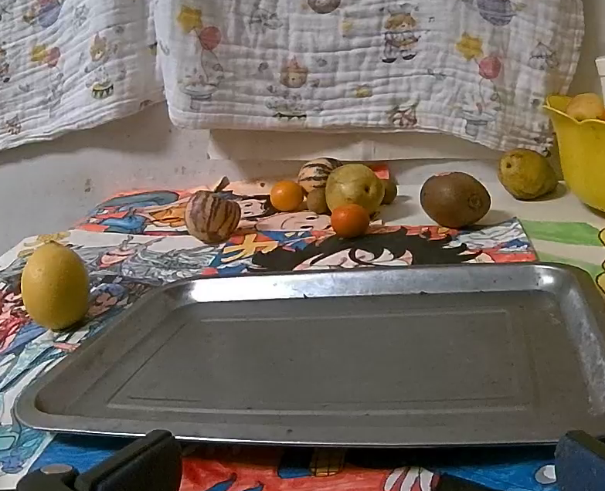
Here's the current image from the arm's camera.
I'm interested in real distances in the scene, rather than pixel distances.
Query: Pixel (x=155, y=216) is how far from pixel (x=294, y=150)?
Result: 0.175 m
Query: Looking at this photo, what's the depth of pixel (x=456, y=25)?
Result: 0.558 m
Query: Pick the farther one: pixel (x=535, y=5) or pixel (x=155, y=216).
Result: Pixel (x=155, y=216)
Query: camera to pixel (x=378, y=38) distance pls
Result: 0.589 m
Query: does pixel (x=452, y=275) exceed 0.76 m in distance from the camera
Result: Nope
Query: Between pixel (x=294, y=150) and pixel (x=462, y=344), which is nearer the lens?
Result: Pixel (x=462, y=344)
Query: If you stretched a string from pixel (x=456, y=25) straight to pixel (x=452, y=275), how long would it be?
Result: 0.320 m
